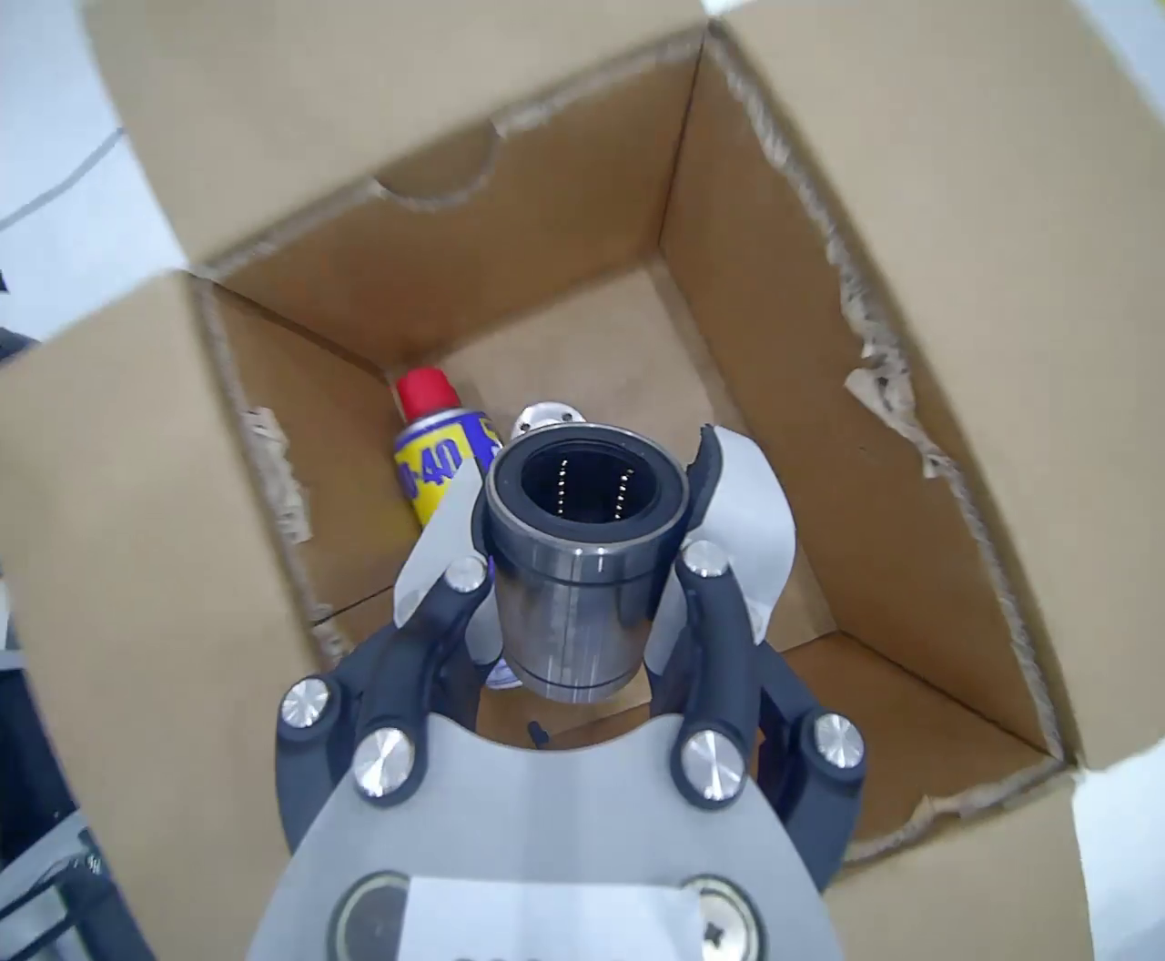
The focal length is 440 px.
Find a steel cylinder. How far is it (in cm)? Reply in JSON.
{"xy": [582, 591], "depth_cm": 9.7}
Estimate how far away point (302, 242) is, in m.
0.174
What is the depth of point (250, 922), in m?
0.147
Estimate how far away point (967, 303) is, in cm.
12.5
